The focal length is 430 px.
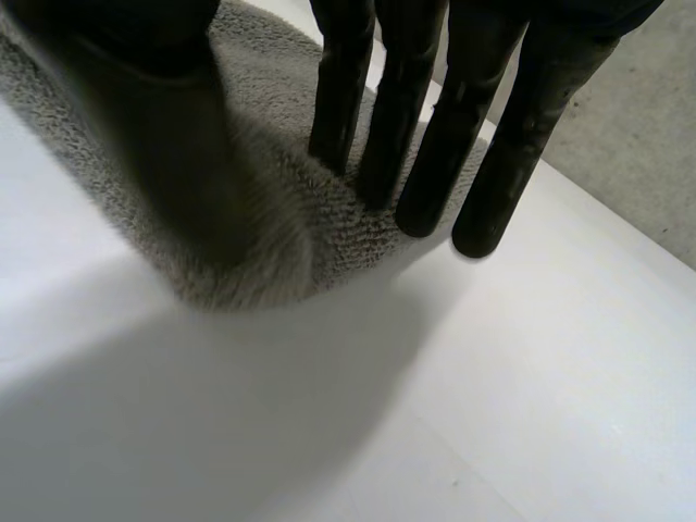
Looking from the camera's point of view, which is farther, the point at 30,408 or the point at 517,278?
the point at 517,278

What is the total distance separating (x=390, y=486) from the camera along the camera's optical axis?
11.6 centimetres

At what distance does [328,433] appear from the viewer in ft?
0.388

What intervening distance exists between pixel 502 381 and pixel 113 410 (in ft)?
0.453

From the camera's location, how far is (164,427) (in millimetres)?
102

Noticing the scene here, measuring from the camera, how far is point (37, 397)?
0.096 metres

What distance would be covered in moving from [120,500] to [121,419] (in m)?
0.018

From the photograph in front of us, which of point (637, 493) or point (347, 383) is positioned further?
point (637, 493)

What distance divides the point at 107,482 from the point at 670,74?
641mm

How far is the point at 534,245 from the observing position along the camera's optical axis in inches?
11.99

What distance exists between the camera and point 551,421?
0.169 m

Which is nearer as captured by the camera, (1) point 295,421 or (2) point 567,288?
(1) point 295,421

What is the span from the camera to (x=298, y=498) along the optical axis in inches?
4.03

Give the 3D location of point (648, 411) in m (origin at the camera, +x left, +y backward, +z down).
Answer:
(-0.150, -0.209, 0.076)

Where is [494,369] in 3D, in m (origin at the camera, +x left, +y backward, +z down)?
(-0.061, -0.174, 0.046)

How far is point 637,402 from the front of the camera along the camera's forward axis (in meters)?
0.211
